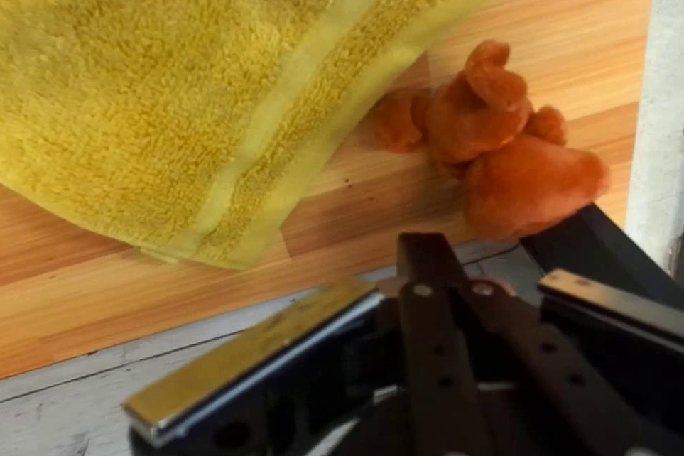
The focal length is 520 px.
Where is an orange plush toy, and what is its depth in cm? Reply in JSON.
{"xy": [494, 140], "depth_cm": 17.5}
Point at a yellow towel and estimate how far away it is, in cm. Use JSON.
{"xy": [149, 86], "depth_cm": 16.5}
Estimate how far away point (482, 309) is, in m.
0.112
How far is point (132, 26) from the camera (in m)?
0.156
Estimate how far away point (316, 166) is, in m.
0.204
